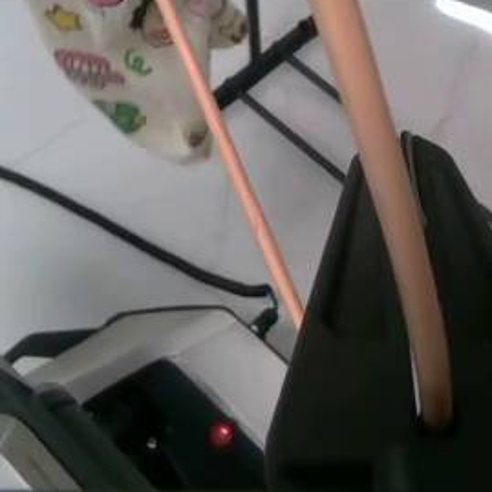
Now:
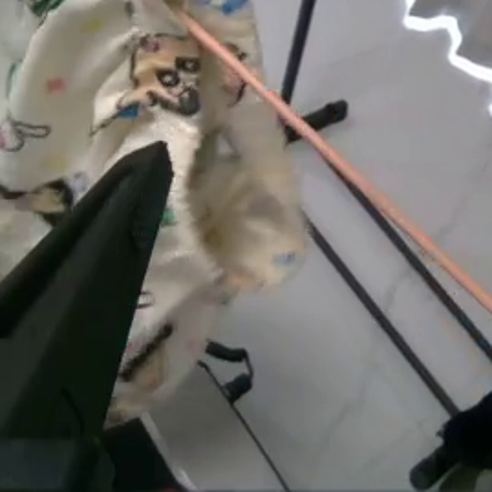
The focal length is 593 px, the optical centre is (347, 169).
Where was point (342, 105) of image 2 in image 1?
[311, 20]
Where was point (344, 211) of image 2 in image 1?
[339, 125]
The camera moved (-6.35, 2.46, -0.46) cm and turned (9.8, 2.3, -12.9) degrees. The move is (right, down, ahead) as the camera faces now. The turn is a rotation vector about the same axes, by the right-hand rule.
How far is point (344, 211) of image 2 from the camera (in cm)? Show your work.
Same point in image 1: (339, 125)
Lens distortion: small
Corrected for the turn = (339, 125) rotated by (-9.8, -2.3, 12.9) degrees = (314, 222)
Parallax in x = 314 − 344 = -30 px
Pixels from centre = 314 − 347 = -33 px
Depth = (focal length × move right − pixels from centre × move ahead) / parallax = (593 × (-6.35) − (-33) × (-0.46)) / (-30) = (-3765.55 − 15.18) / (-30) = -3780.73 / (-30) = 126.0 cm
